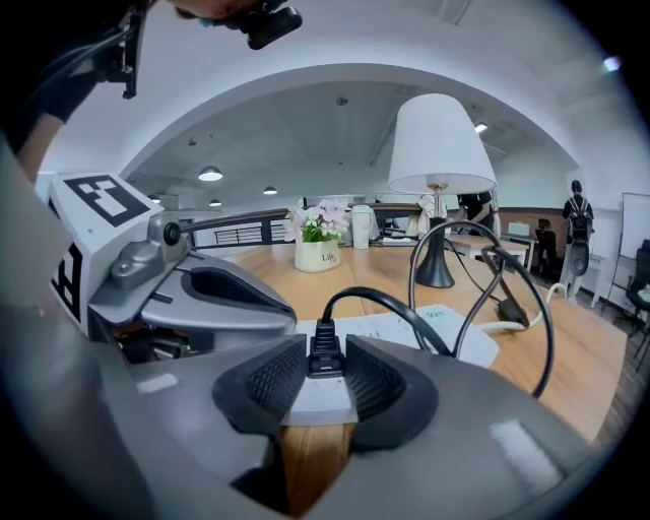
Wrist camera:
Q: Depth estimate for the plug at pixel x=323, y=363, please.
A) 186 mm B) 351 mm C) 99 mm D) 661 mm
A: C
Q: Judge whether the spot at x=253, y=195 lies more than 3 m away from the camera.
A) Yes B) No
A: A
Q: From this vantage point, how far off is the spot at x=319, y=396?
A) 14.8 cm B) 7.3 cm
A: B
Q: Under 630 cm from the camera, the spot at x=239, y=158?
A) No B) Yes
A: B
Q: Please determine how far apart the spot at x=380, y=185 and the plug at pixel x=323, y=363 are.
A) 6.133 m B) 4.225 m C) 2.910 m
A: A
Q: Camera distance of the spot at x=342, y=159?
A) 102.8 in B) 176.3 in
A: B
